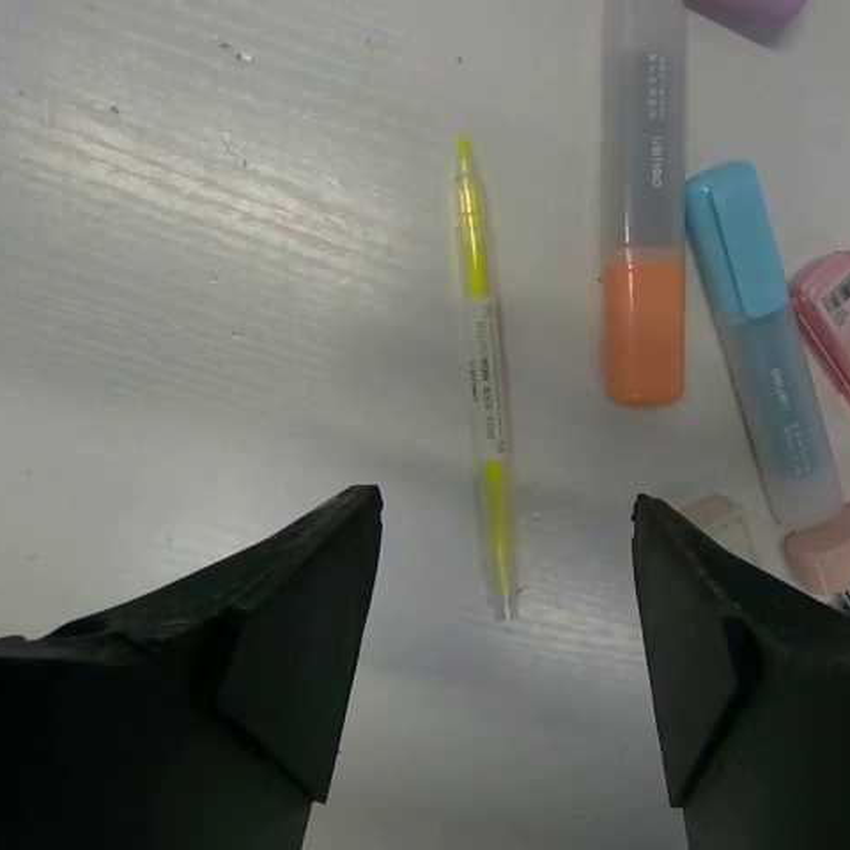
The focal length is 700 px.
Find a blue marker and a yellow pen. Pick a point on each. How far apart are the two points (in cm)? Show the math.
Blue marker: at (728, 220), depth ≈ 20.0 cm
Yellow pen: at (484, 335), depth ≈ 20.6 cm
Gap across the image ≈ 7.8 cm
Depth gap = 20.6 − 20.0 = 0.6 cm
Total distance = √(gap across the image² + depth gap²) = √(7.8² + 0.6²) = 7.8 cm
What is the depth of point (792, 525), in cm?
23.3
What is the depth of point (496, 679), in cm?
22.9
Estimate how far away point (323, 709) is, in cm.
11.2
